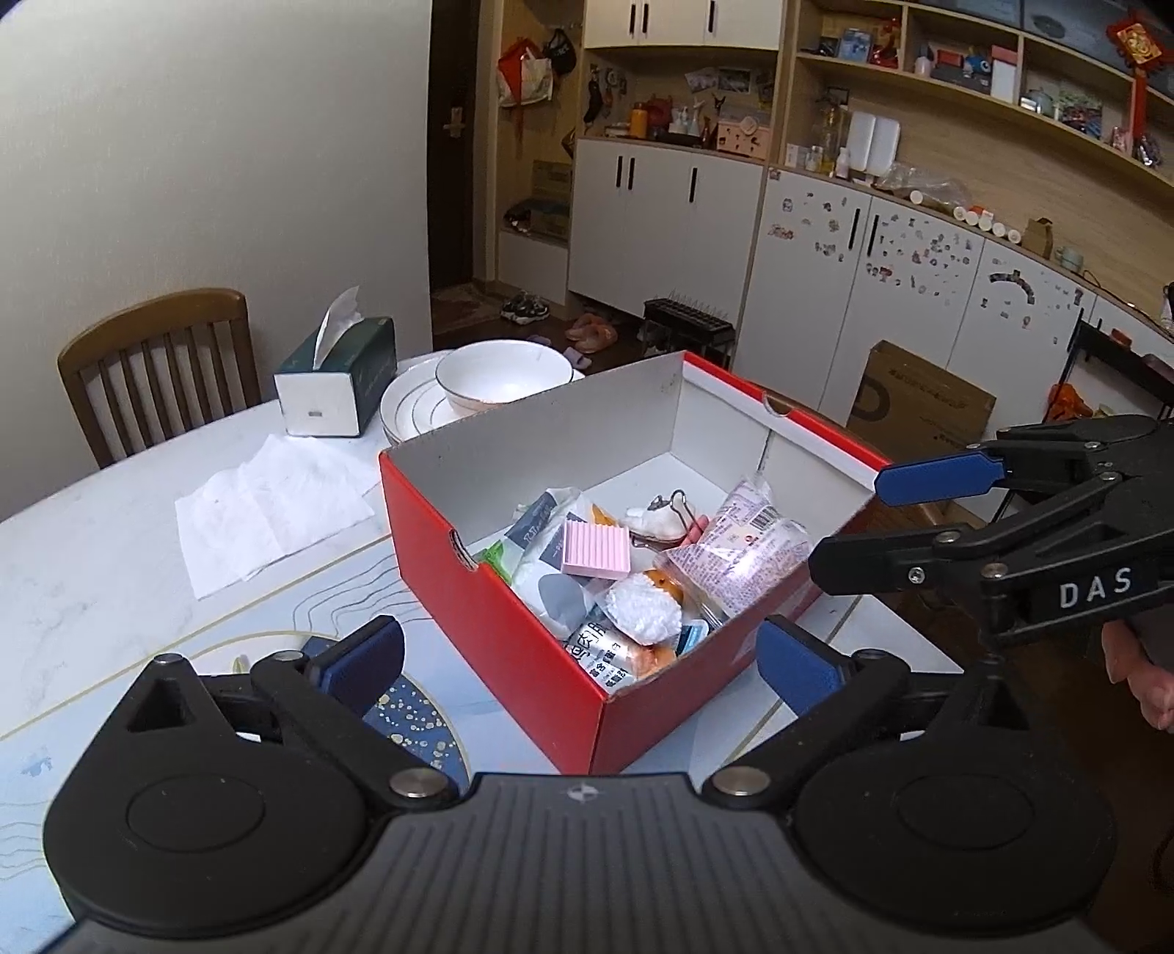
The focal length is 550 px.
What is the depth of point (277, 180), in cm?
89.7
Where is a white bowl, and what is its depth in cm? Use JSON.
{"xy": [503, 375], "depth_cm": 48.5}
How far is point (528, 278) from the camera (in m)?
2.861
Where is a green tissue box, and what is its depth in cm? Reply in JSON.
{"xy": [338, 382], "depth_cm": 47.2}
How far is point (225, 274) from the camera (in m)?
0.924
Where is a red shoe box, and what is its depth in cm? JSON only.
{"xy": [514, 646], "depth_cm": 25.1}
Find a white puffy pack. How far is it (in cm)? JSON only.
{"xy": [646, 610], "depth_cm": 31.7}
